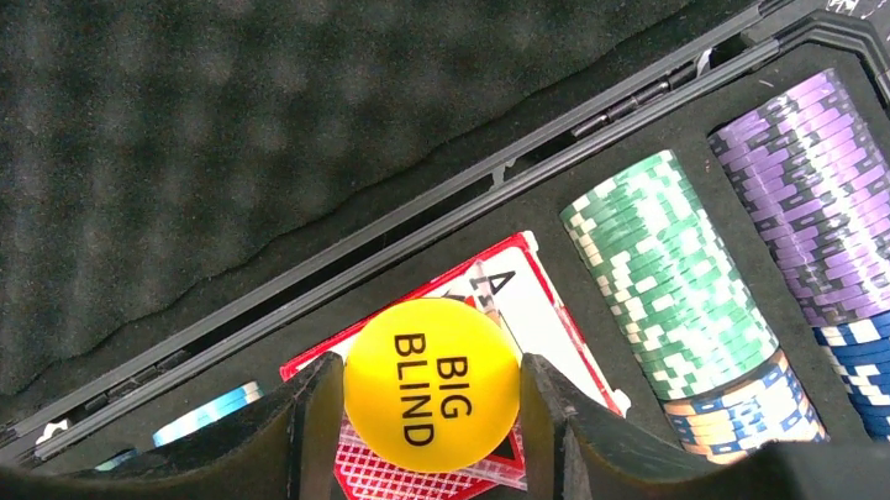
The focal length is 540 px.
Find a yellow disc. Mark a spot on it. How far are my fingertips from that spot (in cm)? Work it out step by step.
Where the fingertips would meet: pixel (431, 365), depth: about 14.9 cm
Yellow disc: pixel (431, 370), depth: about 14.4 cm
Ahead = object depth - fingertip depth = 14.4 - 14.9 = -0.5 cm
Right of the fingertips: about 0.0 cm
Down from the fingertips: about 0.1 cm
Distance = sqrt(ahead^2 + right^2 + down^2) = sqrt((-0.5)^2 + 0.0^2 + 0.1^2) = 0.5 cm
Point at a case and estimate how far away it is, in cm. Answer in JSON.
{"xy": [711, 54], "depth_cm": 16.1}
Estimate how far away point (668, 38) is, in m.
0.16
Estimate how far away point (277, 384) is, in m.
0.18
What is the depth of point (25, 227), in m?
0.16
